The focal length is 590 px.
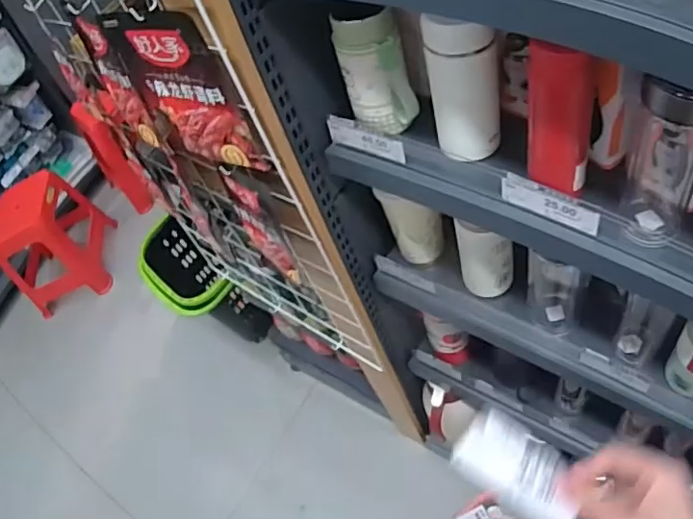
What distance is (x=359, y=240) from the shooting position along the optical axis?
858 millimetres

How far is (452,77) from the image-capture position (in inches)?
21.35

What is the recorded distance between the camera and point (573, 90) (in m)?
0.442

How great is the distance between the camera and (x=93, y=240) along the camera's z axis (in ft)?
7.281

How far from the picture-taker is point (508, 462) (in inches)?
14.31

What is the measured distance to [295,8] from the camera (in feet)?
1.790

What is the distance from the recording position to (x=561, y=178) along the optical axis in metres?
0.528

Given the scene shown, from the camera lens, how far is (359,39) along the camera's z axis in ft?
1.838

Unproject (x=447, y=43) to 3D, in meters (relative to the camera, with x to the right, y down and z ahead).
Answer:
(0.083, -0.201, 0.513)

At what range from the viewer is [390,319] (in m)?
1.167
